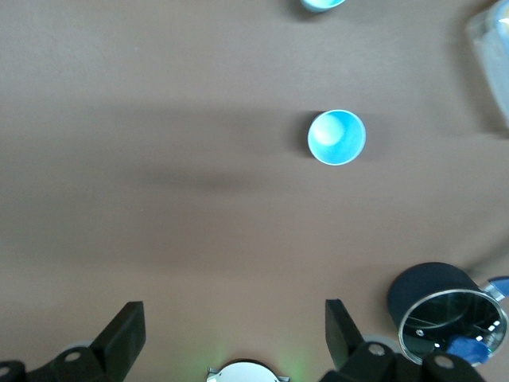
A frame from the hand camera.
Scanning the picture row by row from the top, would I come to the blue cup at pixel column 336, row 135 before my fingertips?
Yes.
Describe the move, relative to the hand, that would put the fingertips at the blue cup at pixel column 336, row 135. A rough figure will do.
140 millimetres to the right, then 111 millimetres up, then 335 millimetres forward.
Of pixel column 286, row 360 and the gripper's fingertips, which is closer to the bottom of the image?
Pixel column 286, row 360.
